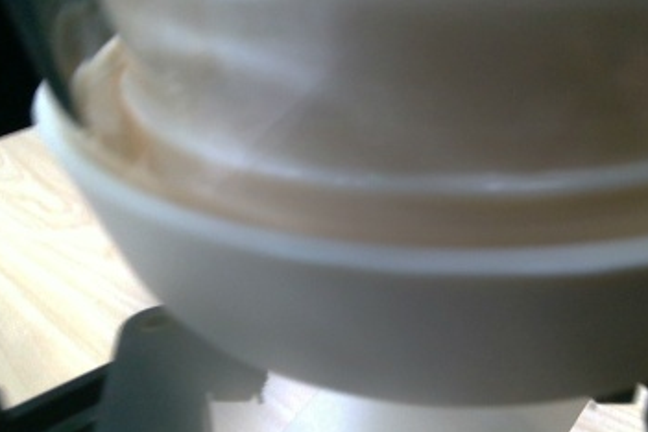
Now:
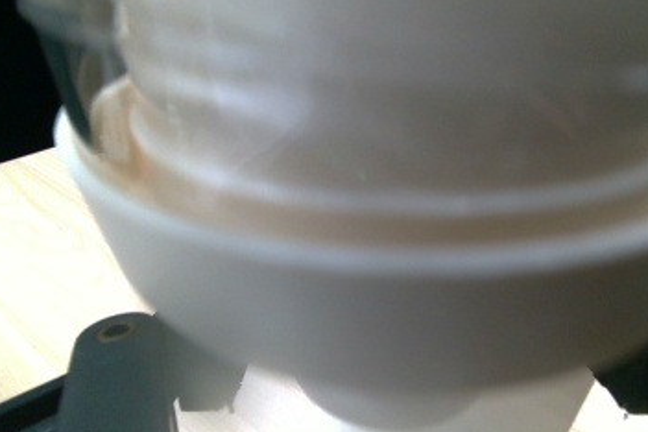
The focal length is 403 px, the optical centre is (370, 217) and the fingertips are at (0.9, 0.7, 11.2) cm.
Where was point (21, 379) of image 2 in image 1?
[45, 356]
